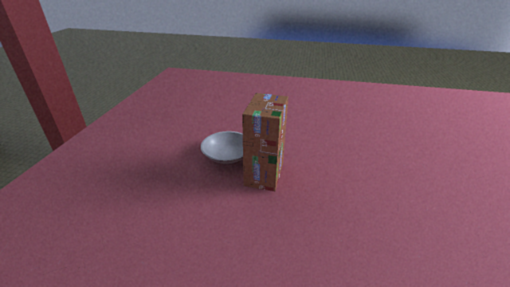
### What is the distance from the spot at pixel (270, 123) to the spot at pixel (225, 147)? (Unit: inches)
7.3 inches

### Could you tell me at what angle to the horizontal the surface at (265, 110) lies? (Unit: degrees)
0°

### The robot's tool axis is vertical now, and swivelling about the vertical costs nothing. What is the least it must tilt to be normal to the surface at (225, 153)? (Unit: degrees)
0°

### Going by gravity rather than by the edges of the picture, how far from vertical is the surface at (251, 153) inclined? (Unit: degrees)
0°

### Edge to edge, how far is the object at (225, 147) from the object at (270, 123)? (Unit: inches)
0.2 inches

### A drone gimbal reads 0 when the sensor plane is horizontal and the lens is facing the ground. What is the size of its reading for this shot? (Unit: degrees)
56°

